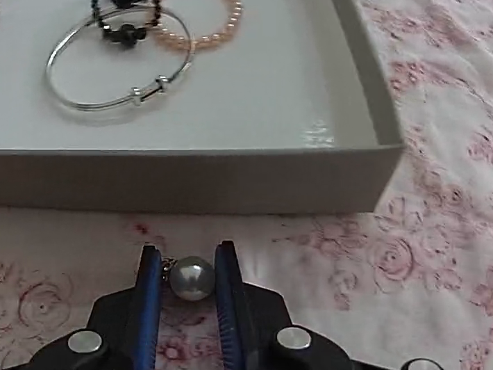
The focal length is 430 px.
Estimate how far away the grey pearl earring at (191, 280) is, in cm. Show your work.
Physical span: about 1.3 cm
Endpoints: (191, 256), (191, 302)
Apparent span = 302 - 256 = 46 px
Depth = focal length * physical span / apparent span = 430 * 1.3 / 46 = 12.2 cm
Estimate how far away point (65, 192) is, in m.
0.129
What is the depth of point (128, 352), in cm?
7.6
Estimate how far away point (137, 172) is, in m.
0.117
